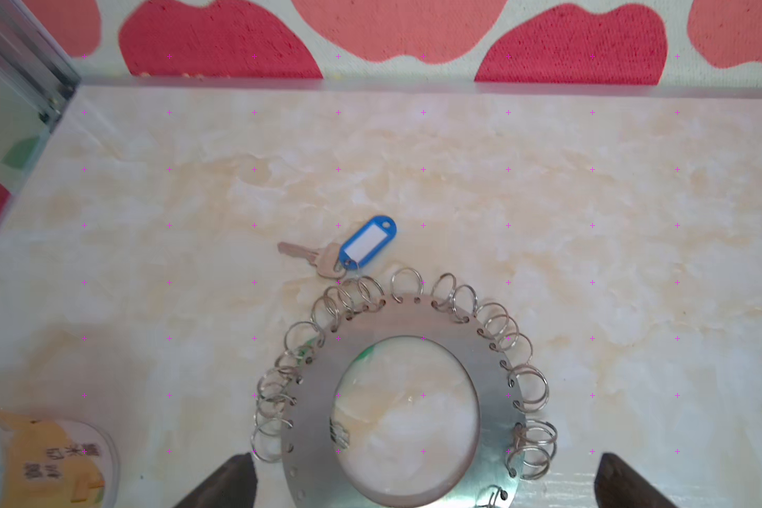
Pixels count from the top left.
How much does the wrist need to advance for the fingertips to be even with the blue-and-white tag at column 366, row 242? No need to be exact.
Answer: 17 centimeters
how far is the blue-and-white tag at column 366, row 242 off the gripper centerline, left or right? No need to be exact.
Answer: Left by 4 centimeters
